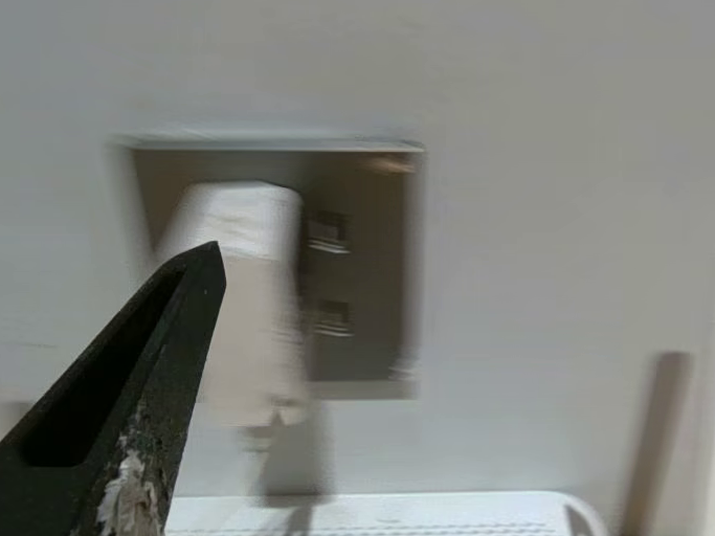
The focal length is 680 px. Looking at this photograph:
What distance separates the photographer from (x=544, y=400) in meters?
0.289

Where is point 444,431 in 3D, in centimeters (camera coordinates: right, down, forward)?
(3.8, 7.2, 29.4)

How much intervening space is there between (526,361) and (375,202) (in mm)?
107

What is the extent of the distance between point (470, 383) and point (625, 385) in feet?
0.229

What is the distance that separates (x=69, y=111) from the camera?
0.231 meters

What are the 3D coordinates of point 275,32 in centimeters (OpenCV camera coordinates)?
(-2.5, -7.5, 22.3)

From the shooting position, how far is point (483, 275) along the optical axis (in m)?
0.261

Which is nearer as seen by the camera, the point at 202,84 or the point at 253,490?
the point at 202,84

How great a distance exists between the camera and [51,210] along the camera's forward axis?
0.243 metres

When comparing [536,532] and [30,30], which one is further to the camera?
[536,532]

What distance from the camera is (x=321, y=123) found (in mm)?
235

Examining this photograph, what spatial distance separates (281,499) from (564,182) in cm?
18.7

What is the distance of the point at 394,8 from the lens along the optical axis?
22.0cm

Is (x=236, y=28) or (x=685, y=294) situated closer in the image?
(x=236, y=28)

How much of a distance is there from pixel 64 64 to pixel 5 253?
7.1cm

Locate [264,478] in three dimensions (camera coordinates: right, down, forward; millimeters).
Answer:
(-41, 94, 304)

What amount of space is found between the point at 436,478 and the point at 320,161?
0.532 feet

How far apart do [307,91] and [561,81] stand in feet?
0.285

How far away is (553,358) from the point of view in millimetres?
280

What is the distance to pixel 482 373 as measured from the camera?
281mm

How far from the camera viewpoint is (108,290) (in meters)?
0.258
